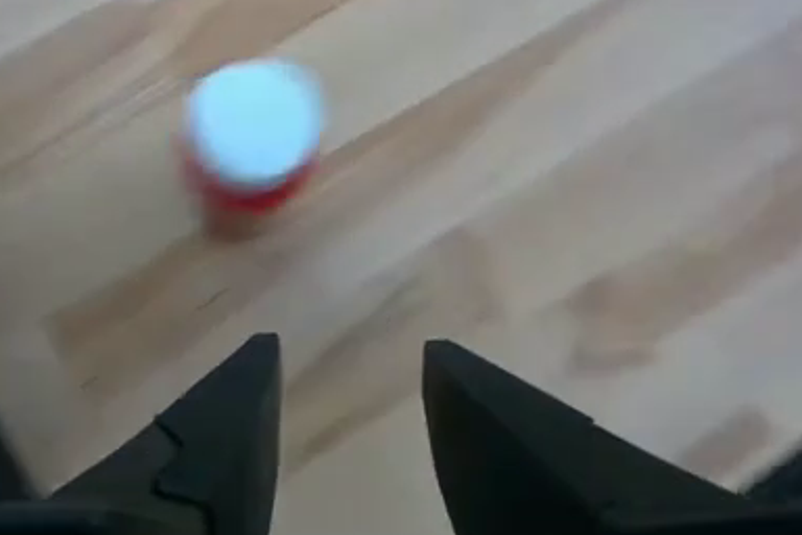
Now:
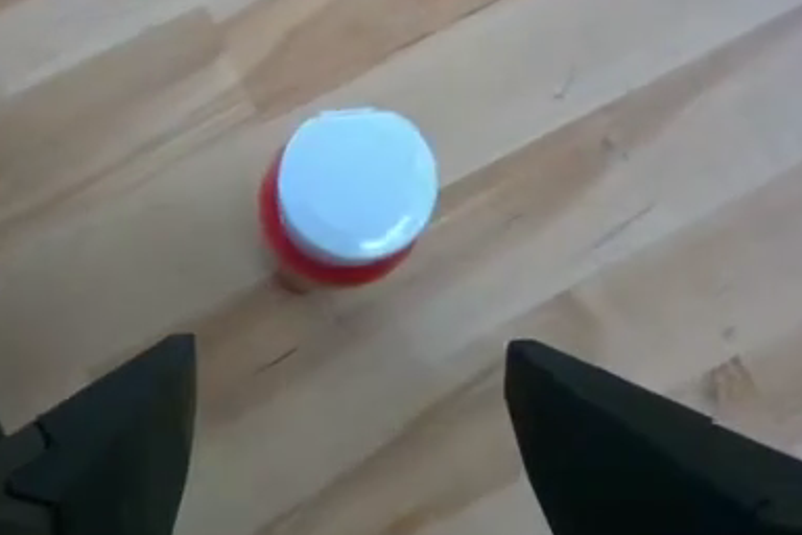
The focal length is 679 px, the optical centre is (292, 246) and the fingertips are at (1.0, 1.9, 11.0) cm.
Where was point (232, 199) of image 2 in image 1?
[164, 162]
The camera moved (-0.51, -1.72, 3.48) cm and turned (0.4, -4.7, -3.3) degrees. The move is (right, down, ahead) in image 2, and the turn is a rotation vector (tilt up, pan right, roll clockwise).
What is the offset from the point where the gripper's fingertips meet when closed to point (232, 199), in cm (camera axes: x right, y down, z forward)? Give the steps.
In image 1: (164, 162)
Lens distortion: small
With the camera's turn undone = (164, 162) rotated by (-0.4, 4.7, 3.3) degrees = (226, 162)
Parallax in y = 162 - 199 = -37 px
Pixels from centre = 162 - 246 = -84 px
Depth = (focal length × move down - pixels from centre × move ahead) / parallax = (679 × (-1.72) - (-84) × 3.48) / (-37) = (-1167.88 - (-292.32)) / (-37) = -875.56 / (-37) = 23.7 cm
Right of the camera = (x - centre x) × depth / focal length = (232 - 292) × 23.7 / 679 = -2.1 cm
Down from the camera = (y - centre y) × depth / focal length = (199 - 246) × 23.7 / 679 = -1.6 cm
From the fingertips = (right, down, depth) - fingertips = (-2.1, -1.6, 23.7) - (1.0, 1.9, 11.0) = (-3.1, -3.5, 12.7) cm
Would closing now pinch that exact spot? no
